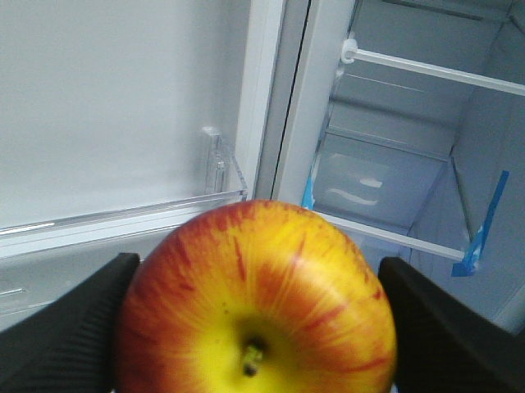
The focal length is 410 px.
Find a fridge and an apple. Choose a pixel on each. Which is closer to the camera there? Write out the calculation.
Fridge: at (141, 126), depth ≈ 33.4 cm
Apple: at (256, 299), depth ≈ 8.8 cm
Depths: 8.8 < 33.4
Closer to the camera: apple
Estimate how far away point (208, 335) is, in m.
0.088
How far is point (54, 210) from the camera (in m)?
0.380
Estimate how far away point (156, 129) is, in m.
0.341
